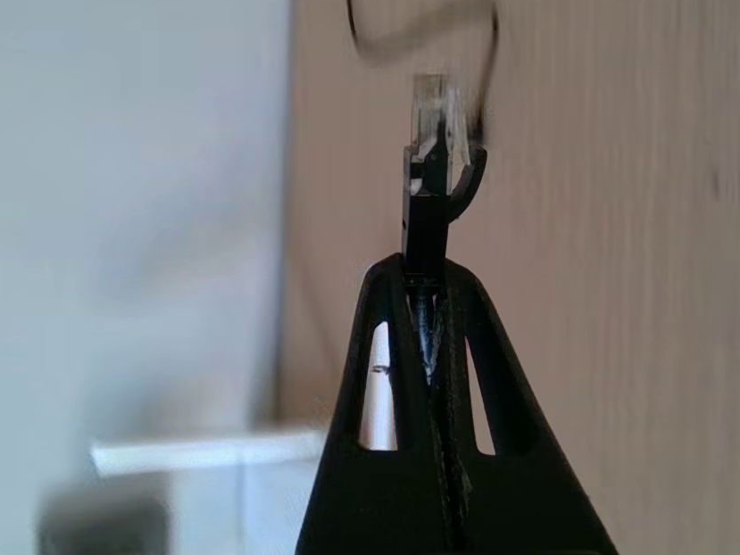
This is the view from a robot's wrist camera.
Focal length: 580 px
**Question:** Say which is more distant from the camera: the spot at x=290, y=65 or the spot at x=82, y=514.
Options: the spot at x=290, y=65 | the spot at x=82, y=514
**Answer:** the spot at x=290, y=65

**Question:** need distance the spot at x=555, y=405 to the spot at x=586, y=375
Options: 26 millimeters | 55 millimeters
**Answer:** 26 millimeters

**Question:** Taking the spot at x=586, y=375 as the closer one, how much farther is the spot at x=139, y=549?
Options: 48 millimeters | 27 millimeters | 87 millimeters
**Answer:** 87 millimeters

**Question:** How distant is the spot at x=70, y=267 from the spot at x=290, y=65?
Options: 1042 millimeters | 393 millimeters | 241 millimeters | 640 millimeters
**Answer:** 241 millimeters

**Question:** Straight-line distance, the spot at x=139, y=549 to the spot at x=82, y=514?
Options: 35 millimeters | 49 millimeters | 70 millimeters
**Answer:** 49 millimeters

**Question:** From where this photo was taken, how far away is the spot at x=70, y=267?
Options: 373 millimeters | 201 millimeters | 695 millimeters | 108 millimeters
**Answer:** 373 millimeters

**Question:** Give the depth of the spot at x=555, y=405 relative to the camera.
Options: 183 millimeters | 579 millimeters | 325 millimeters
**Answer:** 325 millimeters

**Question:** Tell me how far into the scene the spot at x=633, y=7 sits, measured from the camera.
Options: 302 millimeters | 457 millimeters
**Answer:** 302 millimeters

